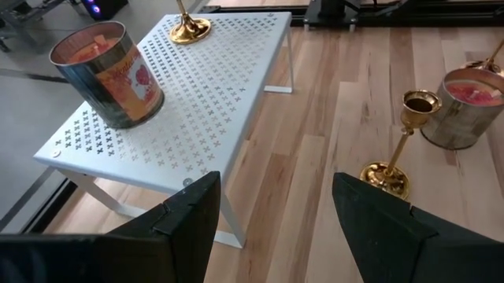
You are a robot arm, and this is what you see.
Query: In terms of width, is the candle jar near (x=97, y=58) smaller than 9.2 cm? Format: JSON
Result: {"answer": true}
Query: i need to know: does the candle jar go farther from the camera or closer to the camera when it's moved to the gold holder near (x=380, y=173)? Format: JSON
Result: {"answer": "farther"}
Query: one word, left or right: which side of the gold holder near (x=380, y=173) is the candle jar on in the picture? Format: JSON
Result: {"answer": "left"}
